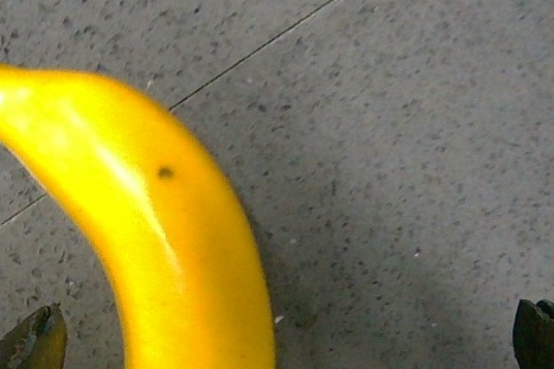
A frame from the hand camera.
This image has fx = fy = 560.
What tool-frame translation puts the tip on the banana? A rough figure will do. Use a full sentence. Answer: To bring the fingertips to the banana, the gripper must move 1in left, 1in up and 1in forward.
